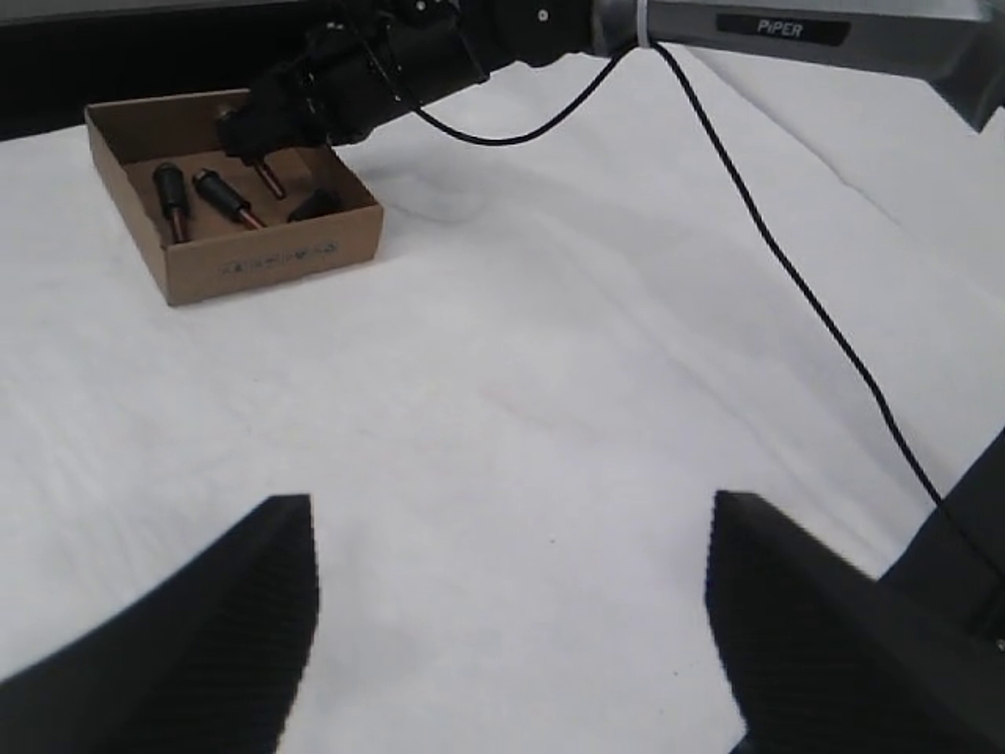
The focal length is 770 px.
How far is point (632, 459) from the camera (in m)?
0.509
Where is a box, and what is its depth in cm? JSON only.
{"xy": [236, 267], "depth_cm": 48.7}
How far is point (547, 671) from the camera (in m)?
0.407
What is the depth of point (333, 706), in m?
0.370
